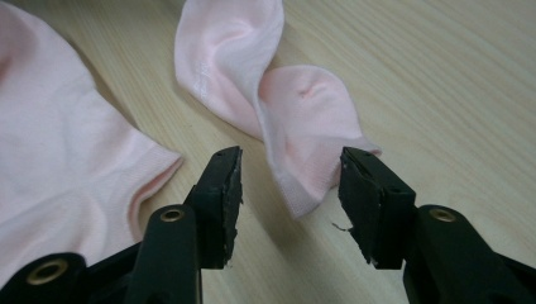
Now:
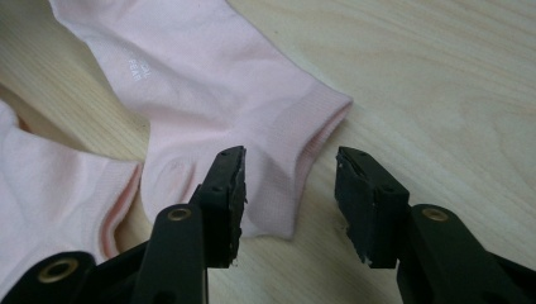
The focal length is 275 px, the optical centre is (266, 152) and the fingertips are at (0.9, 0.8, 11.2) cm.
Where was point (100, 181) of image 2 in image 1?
[143, 158]
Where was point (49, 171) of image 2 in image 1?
[105, 134]
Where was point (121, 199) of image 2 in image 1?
[157, 179]
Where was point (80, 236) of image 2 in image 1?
[109, 196]
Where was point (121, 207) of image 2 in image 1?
[155, 185]
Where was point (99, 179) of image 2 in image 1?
[142, 156]
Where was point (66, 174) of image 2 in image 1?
[116, 141]
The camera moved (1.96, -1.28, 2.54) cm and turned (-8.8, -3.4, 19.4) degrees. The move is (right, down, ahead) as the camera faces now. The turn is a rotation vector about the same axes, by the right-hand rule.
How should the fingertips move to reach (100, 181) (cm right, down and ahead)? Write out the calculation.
Match in image 1: (143, 158)
Lens distortion: small
With the camera's turn undone = (143, 158) rotated by (8.8, 3.4, -19.4) degrees = (164, 154)
Shift in x = 164 - 100 = 64 px
Pixels from centre = 164 - 266 = -102 px
Depth = (focal length × move right - pixels from centre × move ahead) / shift = (275 × 1.96 - (-102) × 2.54) / 64 = (539 - (-259.08)) / 64 = 798.08 / 64 = 12.5 cm
Right of the camera = (x - centre x) × depth / focal length = (100 - 266) × 12.5 / 275 = -7.5 cm
Down from the camera = (y - centre y) × depth / focal length = (181 - 152) × 12.5 / 275 = 1.3 cm
From the fingertips = (right, down, depth) - fingertips = (-7.5, 1.3, 12.5) - (0.9, 0.8, 11.2) = (-8.4, 0.5, 1.3) cm
Between the fingers? no
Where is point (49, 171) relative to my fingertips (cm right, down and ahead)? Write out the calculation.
Match in image 1: (105, 134)
Lens distortion: small
With the camera's turn undone = (105, 134) rotated by (8.8, 3.4, -19.4) degrees = (121, 144)
Shift in x = 121 - 49 = 72 px
Pixels from centre = 121 - 266 = -145 px
Depth = (focal length × move right - pixels from centre × move ahead) / shift = (275 × 1.96 - (-145) × 2.54) / 72 = (539 - (-368.3)) / 72 = 907.3 / 72 = 12.6 cm
Right of the camera = (x - centre x) × depth / focal length = (49 - 266) × 12.6 / 275 = -9.9 cm
Down from the camera = (y - centre y) × depth / focal length = (171 - 152) × 12.6 / 275 = 0.9 cm
From the fingertips = (right, down, depth) - fingertips = (-9.9, 0.9, 12.6) - (0.9, 0.8, 11.2) = (-10.8, 0.1, 1.4) cm
Between the fingers? no
